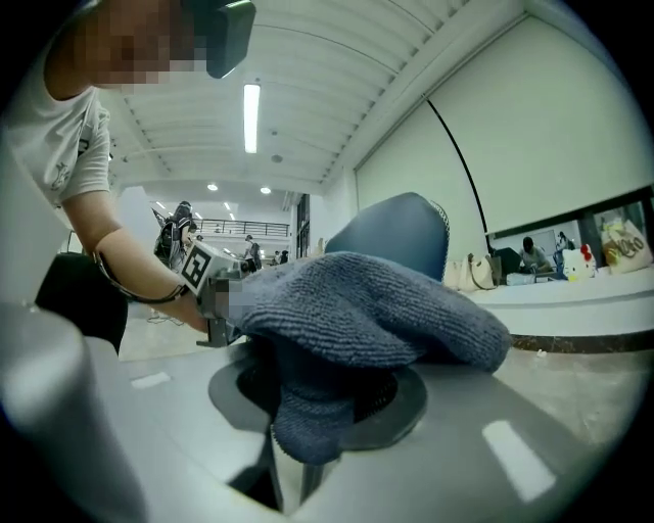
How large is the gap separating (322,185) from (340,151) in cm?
114.5

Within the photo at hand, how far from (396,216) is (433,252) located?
181mm

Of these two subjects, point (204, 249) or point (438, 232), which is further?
point (438, 232)

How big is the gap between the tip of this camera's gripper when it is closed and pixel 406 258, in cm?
39.0

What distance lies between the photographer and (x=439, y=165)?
4.276ft

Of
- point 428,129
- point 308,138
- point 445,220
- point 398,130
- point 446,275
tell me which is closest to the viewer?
point 445,220

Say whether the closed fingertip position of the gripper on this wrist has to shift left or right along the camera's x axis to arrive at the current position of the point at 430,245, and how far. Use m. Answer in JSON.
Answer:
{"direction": "right", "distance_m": 0.278}

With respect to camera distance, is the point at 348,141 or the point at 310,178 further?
the point at 310,178

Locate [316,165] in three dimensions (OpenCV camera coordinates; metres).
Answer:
(-0.183, -2.074, 3.161)

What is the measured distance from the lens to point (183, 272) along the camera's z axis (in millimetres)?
196

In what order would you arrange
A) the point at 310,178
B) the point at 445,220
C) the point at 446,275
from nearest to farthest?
the point at 445,220 < the point at 446,275 < the point at 310,178

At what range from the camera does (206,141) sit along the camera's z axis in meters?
2.055

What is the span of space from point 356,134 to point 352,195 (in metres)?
1.111

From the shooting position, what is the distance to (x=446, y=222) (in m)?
0.310

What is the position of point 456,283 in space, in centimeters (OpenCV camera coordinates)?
(103.8, 19.7, 99.5)

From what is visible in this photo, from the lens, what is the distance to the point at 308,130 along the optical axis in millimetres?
2210

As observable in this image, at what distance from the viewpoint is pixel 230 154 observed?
2530mm

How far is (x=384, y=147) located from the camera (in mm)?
2056

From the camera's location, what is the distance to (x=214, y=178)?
9.230 ft

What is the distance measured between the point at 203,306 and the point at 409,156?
2417 millimetres

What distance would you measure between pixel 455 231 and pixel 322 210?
3095 millimetres

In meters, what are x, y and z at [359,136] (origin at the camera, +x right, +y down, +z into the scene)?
(0.584, -2.056, 2.173)

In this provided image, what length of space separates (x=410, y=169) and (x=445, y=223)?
192.2 centimetres

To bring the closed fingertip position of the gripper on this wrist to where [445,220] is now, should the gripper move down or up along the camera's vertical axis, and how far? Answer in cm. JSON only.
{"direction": "up", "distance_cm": 14.5}

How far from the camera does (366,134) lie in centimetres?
204.1

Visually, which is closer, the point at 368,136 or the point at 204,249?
the point at 204,249

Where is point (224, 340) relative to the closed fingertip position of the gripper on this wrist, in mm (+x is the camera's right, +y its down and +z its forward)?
(-139, 67, 81)
